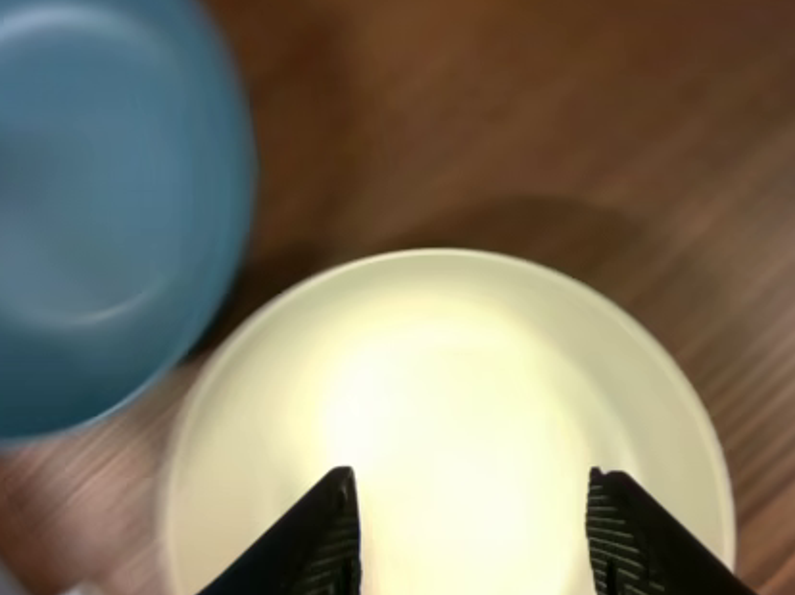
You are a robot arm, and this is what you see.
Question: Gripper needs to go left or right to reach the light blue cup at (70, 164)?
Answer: left

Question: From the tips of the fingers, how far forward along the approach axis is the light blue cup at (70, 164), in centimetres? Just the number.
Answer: 19.2

